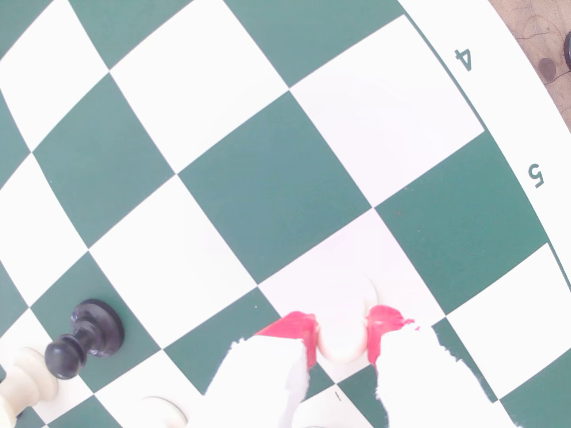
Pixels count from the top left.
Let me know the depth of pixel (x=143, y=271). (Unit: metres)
0.135 metres
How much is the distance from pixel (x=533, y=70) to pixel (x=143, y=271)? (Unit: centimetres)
12.4 centimetres
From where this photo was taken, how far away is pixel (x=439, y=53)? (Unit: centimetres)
11.6 centimetres
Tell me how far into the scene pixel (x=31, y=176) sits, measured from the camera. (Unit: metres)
0.134 metres
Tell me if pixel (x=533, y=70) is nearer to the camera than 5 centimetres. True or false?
false
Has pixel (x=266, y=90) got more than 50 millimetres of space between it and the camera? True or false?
true
